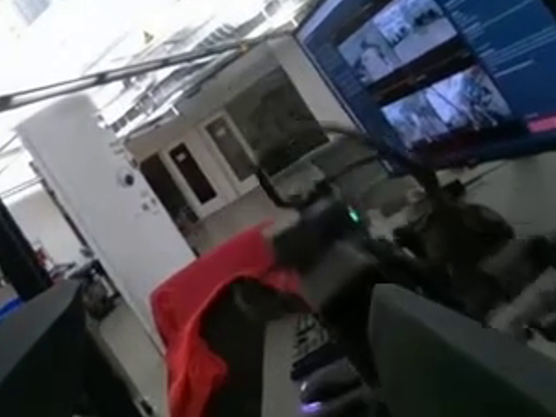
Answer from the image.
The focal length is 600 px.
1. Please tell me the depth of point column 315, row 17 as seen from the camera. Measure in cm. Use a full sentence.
From where the picture was taken, point column 315, row 17 is about 129.4 cm away.
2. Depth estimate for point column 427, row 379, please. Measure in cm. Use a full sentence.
In camera coordinates, point column 427, row 379 has a depth of 9.0 cm.
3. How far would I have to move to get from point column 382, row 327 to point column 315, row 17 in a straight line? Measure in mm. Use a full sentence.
The segment joining point column 382, row 327 and point column 315, row 17 has a length of 1264 mm.
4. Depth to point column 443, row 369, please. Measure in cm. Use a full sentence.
The range from the camera to point column 443, row 369 is 8.6 cm.
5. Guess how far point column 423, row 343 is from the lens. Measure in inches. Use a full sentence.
Measured from the camera, point column 423, row 343 is 3.6 in away.
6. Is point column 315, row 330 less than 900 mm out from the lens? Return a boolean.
false
